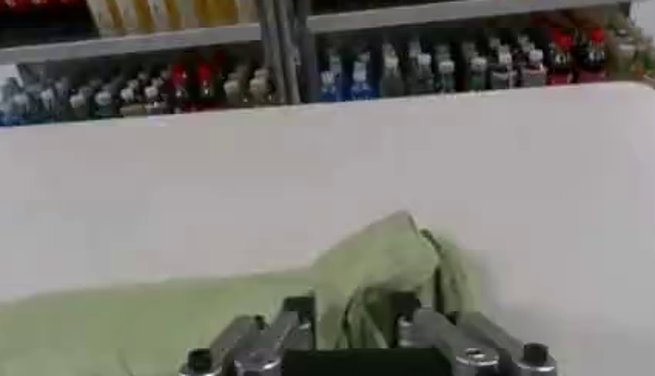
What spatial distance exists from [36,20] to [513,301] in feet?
4.689

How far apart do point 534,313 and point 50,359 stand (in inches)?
11.20

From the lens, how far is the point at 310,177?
1.484 ft

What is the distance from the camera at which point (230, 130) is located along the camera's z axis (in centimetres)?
55.9

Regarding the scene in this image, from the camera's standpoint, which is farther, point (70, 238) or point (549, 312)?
point (70, 238)

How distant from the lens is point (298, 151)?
497 millimetres

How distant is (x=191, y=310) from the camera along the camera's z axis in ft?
1.057

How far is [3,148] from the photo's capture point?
0.587m

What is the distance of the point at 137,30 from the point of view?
1.301 m

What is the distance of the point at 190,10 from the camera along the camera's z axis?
4.165 feet

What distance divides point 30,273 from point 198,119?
0.269 meters

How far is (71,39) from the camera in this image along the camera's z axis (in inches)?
51.28

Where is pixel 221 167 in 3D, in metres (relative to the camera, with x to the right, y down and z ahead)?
(-0.101, -0.020, 0.490)

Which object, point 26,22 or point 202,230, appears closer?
point 202,230

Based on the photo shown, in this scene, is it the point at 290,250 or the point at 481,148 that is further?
the point at 481,148

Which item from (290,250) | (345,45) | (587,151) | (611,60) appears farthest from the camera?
(345,45)

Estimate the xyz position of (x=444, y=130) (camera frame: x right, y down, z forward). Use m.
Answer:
(0.115, -0.057, 0.502)

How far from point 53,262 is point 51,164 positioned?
0.192m

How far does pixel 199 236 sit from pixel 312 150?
151 mm

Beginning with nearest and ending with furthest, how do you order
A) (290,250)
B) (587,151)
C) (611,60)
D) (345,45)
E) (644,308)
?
1. (644,308)
2. (290,250)
3. (587,151)
4. (611,60)
5. (345,45)

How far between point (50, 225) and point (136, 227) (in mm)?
81

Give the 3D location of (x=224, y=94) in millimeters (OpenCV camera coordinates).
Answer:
(-275, -247, 1372)

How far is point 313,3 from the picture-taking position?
125.1cm
